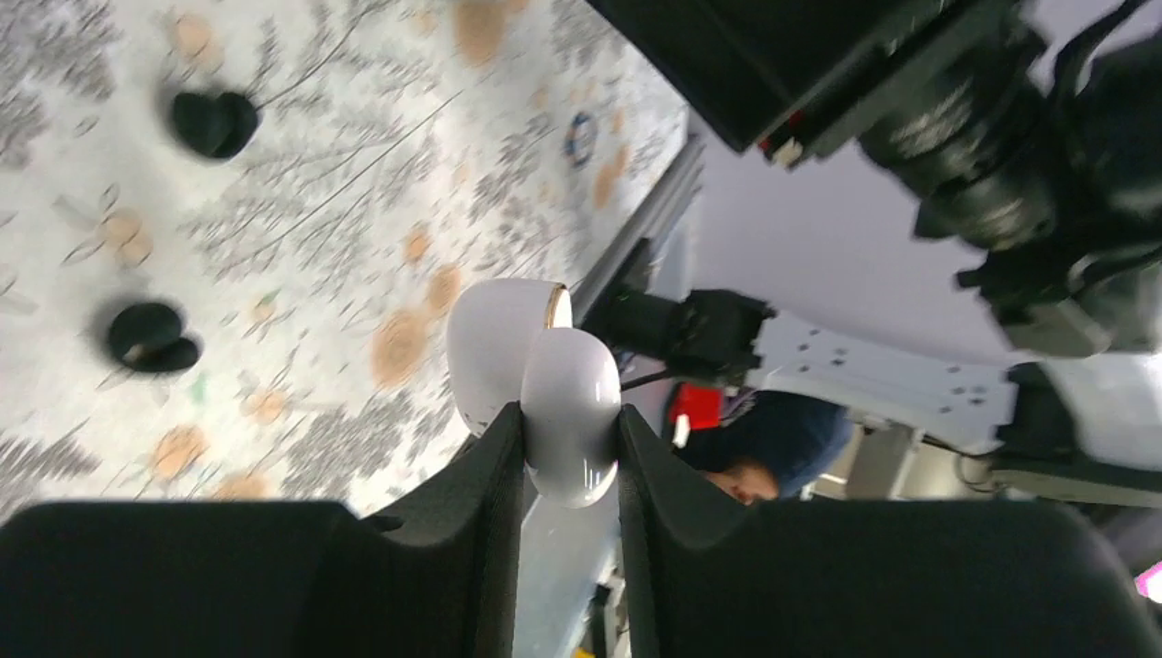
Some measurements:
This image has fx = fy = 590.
[INFO] gripper opening for the white charging case: 2.0 cm
[INFO] viewer distance to the white charging case: 12.7 cm
